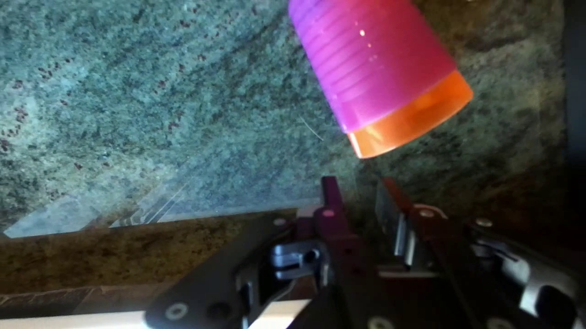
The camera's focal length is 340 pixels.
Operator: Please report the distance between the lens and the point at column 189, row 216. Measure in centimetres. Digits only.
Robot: 29.7
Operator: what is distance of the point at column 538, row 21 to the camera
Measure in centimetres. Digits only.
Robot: 22.0
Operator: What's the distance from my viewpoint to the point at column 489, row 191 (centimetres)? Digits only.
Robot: 26.3
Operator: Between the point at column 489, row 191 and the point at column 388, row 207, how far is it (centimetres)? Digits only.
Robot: 14.8
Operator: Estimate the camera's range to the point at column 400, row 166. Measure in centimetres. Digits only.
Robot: 26.3
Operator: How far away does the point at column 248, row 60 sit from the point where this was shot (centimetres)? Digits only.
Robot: 24.5
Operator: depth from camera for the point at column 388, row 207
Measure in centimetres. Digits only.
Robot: 16.1
